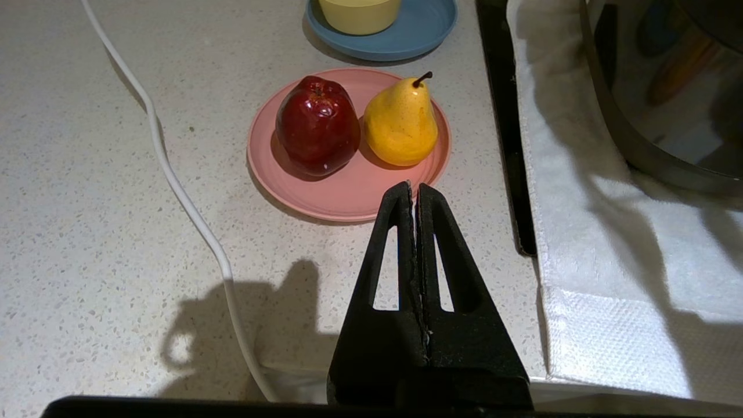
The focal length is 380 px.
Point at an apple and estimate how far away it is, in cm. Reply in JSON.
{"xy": [318, 129], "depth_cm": 31.6}
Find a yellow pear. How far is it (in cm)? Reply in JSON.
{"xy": [401, 129], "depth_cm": 33.7}
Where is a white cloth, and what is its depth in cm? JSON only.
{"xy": [641, 241], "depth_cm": 33.2}
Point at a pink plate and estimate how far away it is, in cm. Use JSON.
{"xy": [339, 198], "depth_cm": 35.8}
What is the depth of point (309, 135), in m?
0.32
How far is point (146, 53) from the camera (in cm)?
47.2
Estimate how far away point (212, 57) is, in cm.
46.9
